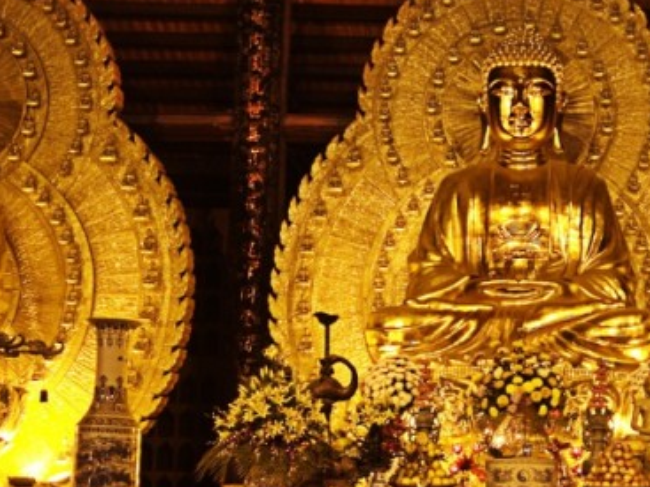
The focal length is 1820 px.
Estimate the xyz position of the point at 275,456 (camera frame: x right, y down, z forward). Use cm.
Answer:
(-19, 83, 720)

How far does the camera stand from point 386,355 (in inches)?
334

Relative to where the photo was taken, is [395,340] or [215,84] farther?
[215,84]

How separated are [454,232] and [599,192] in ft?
2.43

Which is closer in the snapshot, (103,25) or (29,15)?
(29,15)

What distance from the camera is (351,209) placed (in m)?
8.97

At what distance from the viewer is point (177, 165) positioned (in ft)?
37.1

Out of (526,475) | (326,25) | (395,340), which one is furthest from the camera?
(326,25)

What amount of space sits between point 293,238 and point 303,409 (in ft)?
5.73

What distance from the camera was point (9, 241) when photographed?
933cm

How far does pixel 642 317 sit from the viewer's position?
8327mm

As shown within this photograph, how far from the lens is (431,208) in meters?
9.03

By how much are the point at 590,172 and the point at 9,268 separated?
2.92m

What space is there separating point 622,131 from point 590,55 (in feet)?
1.35

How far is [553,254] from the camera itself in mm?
8863

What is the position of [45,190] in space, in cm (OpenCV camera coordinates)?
(-139, -26, 927)

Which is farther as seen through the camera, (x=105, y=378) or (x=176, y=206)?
(x=176, y=206)

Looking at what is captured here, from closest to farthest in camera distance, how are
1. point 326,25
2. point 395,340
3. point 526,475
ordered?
point 526,475 → point 395,340 → point 326,25

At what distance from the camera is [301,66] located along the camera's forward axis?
1099 centimetres

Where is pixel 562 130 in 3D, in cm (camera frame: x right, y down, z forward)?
(119, -57, 914)

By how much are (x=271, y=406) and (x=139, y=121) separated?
3445 millimetres

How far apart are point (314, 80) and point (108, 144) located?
2232mm

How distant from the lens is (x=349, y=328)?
887 cm
